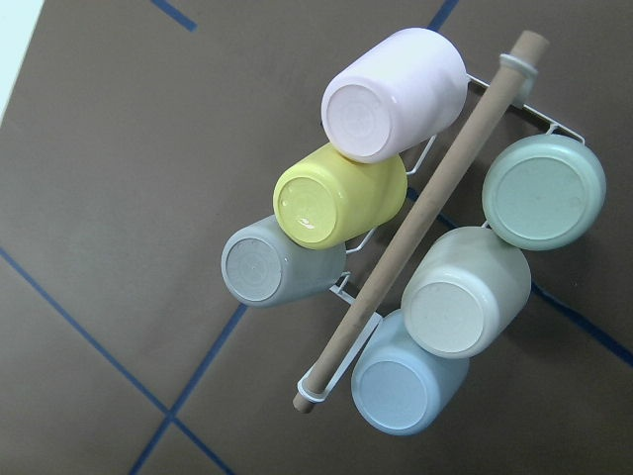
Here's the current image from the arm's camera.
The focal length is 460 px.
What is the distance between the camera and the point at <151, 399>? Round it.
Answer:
About 59 centimetres
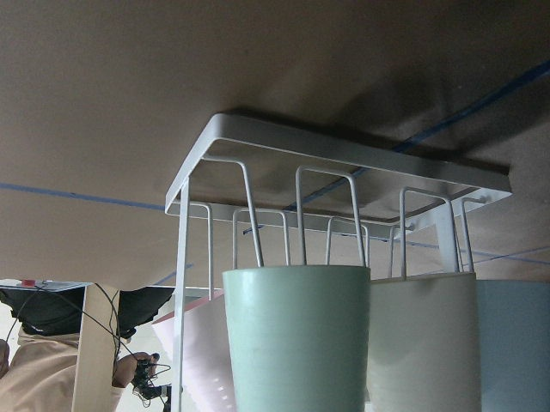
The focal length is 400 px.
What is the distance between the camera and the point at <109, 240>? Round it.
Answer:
About 42 centimetres
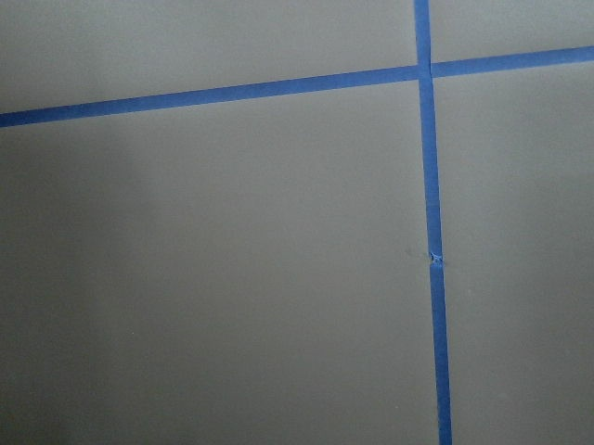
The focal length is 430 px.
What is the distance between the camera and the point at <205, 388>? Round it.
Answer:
About 35 centimetres
